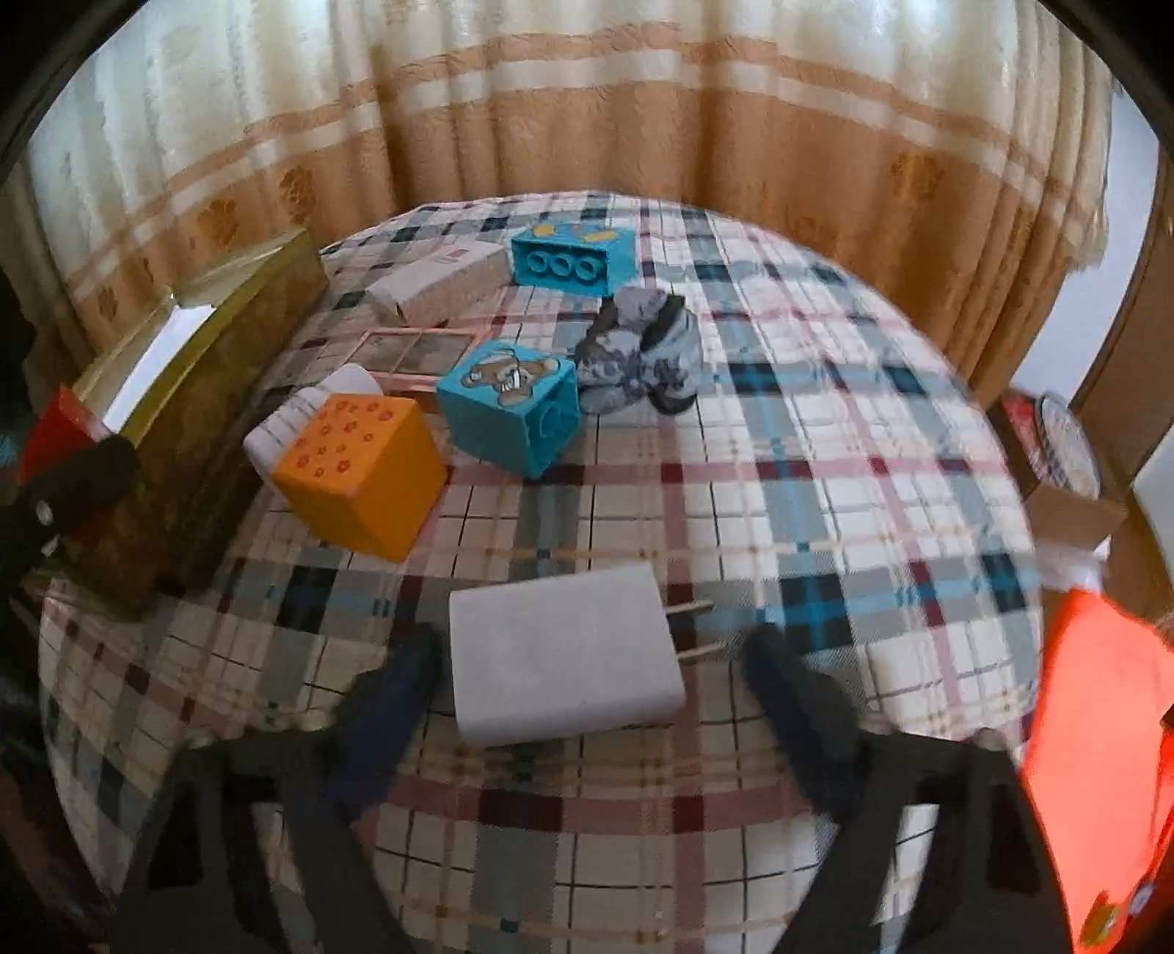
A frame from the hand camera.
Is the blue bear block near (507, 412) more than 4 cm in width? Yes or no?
yes
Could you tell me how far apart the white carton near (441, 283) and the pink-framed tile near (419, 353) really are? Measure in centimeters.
approximately 6 cm
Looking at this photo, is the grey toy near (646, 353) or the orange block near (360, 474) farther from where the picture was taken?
the grey toy
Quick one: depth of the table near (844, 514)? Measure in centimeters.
approximately 14 cm
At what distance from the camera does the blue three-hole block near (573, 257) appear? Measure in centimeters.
approximately 23 cm
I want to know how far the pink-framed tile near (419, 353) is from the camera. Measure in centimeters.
approximately 18 cm
